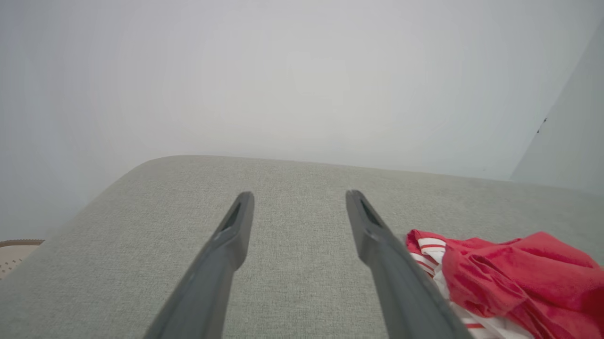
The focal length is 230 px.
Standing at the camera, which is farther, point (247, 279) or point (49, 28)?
point (49, 28)

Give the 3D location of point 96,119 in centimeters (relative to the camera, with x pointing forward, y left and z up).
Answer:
(60.3, 54.2, 11.5)

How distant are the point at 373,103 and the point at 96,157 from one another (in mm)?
783

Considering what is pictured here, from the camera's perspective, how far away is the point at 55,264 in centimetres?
23.9

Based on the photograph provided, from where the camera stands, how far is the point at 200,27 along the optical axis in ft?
1.682

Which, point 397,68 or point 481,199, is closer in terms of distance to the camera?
point 481,199

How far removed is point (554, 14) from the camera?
1.678 ft

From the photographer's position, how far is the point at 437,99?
60.6 centimetres

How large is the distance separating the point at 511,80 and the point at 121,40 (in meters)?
0.968

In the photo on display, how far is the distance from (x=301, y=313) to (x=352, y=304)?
0.163 ft

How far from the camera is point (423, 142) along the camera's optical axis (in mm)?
660

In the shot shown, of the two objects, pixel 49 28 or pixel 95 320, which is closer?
pixel 95 320

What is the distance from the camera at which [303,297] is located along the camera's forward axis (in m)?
0.223

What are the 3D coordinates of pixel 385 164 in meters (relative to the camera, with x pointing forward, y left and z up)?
(0.686, -0.249, -0.004)

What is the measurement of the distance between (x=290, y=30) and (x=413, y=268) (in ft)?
1.849

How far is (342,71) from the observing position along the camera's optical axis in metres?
0.566

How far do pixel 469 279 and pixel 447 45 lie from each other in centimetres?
57.4

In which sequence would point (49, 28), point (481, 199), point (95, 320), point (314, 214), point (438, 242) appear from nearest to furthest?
1. point (95, 320)
2. point (438, 242)
3. point (314, 214)
4. point (481, 199)
5. point (49, 28)

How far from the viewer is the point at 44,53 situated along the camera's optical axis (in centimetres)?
52.3

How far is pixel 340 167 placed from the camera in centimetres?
47.7

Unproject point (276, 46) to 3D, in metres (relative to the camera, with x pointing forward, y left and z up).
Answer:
(0.535, 0.055, 0.269)

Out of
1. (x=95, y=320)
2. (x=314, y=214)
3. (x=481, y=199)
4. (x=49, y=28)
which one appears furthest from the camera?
(x=49, y=28)

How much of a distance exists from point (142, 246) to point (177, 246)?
41 mm
